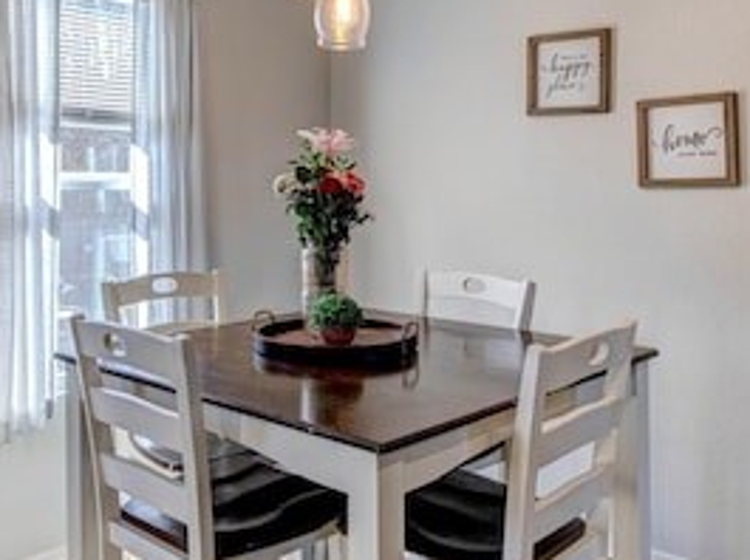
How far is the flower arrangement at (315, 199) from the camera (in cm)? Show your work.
Edge pixels: (297, 132), (339, 274)
Actual span: about 36.7 cm
Span in the image = sqrt((339 - 297)^2 + (274 - 132)^2) = 148 px
Focal length: about 870 px
Distance = focal length * actual span / span in the image = 870 * 36.7 / 148 = 215.7 cm
